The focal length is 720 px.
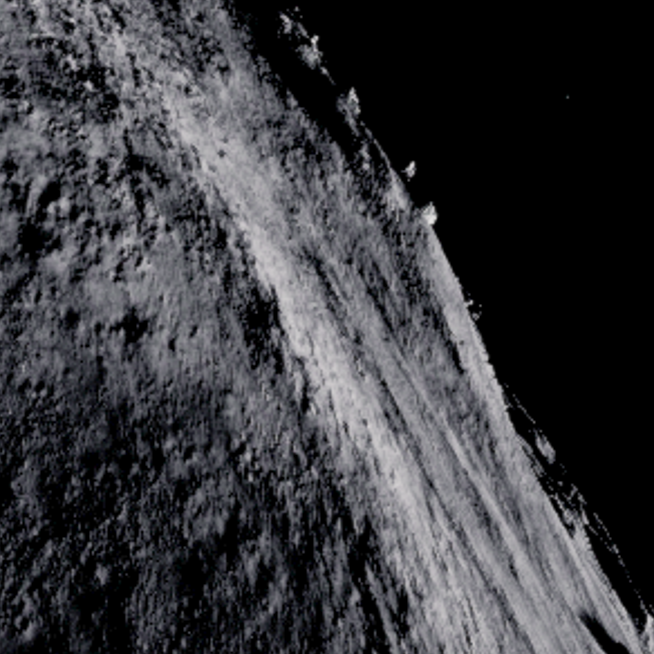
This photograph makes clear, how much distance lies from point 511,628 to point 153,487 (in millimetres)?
26803

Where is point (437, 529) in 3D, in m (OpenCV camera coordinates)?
(4.26, 8.36, 31.94)

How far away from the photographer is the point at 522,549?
62.0 metres

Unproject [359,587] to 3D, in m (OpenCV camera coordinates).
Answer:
(0.62, 6.32, 18.32)

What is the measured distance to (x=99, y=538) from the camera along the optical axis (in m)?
10.8

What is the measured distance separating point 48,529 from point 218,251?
1528cm

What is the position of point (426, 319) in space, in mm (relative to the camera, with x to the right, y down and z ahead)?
(9825, -1036, 80464)

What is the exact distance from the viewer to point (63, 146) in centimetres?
1699

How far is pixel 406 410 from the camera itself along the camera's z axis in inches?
1872

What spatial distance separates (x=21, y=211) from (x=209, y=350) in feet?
20.9

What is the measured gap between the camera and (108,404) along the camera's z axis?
12.9 meters

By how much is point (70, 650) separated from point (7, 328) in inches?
206

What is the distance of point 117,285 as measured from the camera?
51.4 feet

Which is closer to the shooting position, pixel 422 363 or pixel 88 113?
pixel 88 113

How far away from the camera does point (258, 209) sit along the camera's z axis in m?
40.4

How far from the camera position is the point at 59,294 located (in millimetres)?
13309

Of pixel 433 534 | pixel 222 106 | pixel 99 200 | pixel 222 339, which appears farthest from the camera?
pixel 222 106

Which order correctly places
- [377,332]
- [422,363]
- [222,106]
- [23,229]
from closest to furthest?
[23,229]
[222,106]
[377,332]
[422,363]

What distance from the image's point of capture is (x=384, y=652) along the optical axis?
1739 centimetres

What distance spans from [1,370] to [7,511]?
243 centimetres

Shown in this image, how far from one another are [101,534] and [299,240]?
3835 cm

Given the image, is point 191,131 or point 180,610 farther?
point 191,131

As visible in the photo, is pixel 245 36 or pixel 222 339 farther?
pixel 245 36
